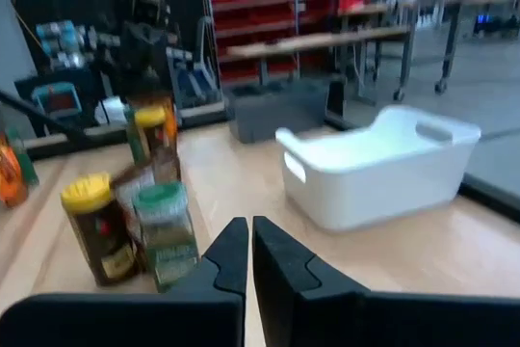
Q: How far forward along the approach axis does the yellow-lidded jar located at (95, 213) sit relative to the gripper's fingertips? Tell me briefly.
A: Close to 14.7 centimetres.
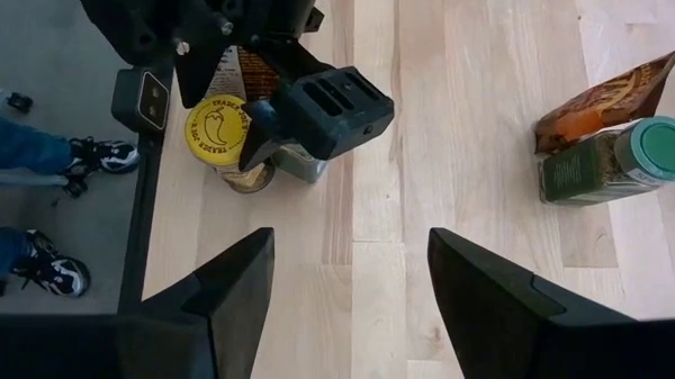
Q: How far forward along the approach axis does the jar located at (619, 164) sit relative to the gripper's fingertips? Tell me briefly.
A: Close to 13.8 centimetres.
